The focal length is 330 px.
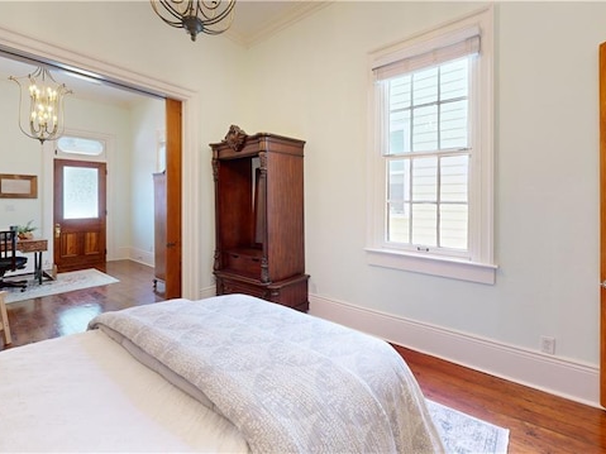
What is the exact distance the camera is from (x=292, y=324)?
1.46 m

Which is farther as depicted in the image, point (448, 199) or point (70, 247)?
point (70, 247)

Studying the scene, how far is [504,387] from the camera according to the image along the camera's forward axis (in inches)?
80.4

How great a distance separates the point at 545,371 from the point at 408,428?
1483mm

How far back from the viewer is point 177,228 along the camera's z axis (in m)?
3.52

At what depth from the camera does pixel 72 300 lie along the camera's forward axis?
14.6 ft

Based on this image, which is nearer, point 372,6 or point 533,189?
point 533,189

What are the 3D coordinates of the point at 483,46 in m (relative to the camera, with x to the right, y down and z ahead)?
(1.26, -1.26, 2.15)

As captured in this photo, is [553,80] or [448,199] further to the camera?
[448,199]

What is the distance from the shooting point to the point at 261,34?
148 inches

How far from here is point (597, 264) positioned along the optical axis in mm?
1781

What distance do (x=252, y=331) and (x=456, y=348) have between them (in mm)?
1793

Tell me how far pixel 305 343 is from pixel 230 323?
0.37 m

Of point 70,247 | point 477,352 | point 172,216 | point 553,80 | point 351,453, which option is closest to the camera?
point 351,453

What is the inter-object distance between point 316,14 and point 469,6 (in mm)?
1571

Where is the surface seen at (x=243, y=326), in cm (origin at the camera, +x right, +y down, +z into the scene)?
(-24, 42, 140)

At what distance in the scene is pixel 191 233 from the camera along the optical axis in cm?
356

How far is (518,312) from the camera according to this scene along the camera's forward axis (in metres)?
2.09

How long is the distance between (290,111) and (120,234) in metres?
5.50

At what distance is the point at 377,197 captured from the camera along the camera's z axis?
112 inches

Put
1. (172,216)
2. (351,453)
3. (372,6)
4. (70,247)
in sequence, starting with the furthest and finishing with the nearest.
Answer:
1. (70,247)
2. (172,216)
3. (372,6)
4. (351,453)

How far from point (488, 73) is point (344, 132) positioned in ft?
4.19

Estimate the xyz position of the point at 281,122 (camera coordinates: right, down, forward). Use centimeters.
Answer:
(-22, -116, 364)
